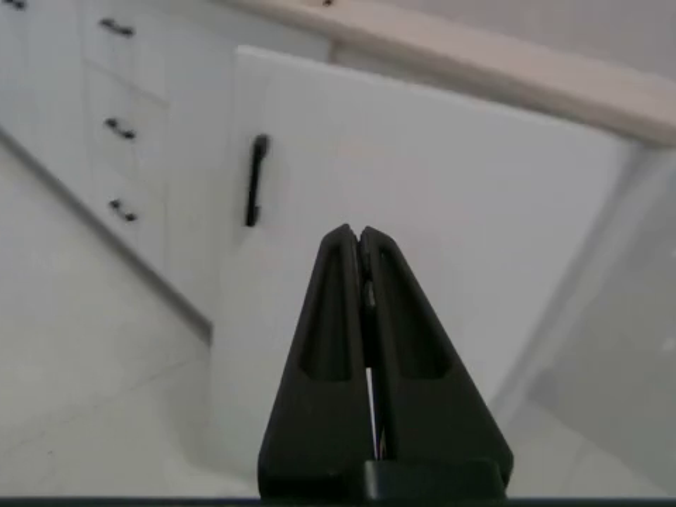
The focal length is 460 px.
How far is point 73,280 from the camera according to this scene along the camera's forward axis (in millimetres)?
1193

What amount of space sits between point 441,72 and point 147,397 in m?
0.824

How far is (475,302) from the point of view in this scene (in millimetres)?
510

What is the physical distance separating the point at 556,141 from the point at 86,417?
36.27 inches

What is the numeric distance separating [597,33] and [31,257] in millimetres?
1397

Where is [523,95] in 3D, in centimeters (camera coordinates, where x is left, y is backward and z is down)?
(-19.2, -48.2, -16.4)

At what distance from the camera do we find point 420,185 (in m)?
0.494

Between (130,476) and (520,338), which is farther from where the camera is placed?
(130,476)

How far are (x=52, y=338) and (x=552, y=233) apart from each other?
41.03 inches

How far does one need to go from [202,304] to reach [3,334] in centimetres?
43.5

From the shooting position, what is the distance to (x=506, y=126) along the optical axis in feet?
1.456

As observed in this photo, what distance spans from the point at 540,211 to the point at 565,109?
0.104 metres

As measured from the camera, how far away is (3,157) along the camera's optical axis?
169.5cm

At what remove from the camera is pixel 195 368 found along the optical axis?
102.0 centimetres

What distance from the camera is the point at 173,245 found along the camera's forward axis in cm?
116.0

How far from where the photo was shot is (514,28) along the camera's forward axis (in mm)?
776

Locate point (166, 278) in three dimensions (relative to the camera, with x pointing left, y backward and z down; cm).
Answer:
(46.0, -122.9, 6.9)

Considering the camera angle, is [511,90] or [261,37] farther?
[261,37]

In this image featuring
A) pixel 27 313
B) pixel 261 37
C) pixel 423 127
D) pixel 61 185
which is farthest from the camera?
pixel 61 185

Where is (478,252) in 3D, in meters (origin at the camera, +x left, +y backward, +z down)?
(-0.150, -0.497, 0.000)

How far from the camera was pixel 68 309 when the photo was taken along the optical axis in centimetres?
110.2

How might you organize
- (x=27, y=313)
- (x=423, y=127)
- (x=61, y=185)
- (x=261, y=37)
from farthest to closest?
1. (x=61, y=185)
2. (x=27, y=313)
3. (x=261, y=37)
4. (x=423, y=127)

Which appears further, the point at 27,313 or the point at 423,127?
the point at 27,313
